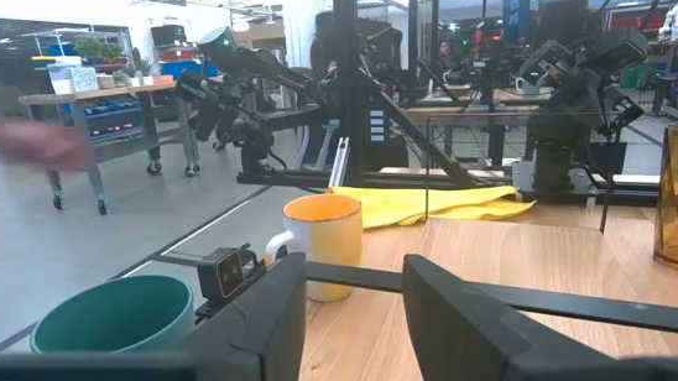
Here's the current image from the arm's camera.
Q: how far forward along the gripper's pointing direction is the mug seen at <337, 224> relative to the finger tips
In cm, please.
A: ~28.3cm
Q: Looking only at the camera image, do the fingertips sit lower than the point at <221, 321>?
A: no
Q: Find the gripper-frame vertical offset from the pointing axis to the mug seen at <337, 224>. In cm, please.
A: down 10.1cm
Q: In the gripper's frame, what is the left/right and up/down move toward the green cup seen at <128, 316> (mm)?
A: left 144mm / down 108mm
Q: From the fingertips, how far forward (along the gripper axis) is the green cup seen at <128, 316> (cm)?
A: ~13.5cm
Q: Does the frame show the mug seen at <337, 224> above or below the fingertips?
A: above
